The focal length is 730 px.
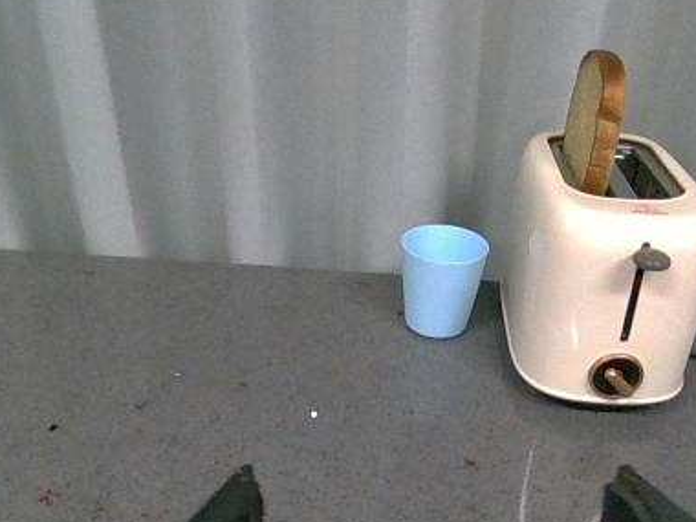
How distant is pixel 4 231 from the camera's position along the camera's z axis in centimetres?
80.5

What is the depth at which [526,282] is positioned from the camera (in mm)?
583

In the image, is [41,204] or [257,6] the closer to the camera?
[257,6]

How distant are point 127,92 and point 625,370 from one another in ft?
1.721

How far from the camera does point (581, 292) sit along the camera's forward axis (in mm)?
524

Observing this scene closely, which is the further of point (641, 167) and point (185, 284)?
point (185, 284)

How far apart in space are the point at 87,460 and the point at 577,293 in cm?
37.0

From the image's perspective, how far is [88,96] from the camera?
72.5 centimetres

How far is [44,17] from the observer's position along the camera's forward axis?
2.285 feet

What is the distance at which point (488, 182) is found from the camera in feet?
2.434

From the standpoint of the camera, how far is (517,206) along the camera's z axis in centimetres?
65.2

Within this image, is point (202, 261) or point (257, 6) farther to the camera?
point (202, 261)

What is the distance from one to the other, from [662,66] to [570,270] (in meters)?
0.275

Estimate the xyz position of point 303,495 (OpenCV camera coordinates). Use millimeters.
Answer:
(-30, 157, 477)

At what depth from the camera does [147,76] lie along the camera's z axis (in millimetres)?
728

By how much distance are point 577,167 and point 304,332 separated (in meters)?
0.275

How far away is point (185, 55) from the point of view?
717 millimetres

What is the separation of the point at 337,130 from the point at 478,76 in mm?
144

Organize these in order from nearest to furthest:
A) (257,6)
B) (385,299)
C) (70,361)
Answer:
1. (70,361)
2. (257,6)
3. (385,299)

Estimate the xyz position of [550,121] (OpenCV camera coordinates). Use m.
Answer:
(0.189, -0.129, 0.696)

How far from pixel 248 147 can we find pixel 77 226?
223 mm

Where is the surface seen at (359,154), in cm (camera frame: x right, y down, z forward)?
(1.2, -10.4, 74.1)

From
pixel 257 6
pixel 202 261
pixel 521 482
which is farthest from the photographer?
pixel 202 261
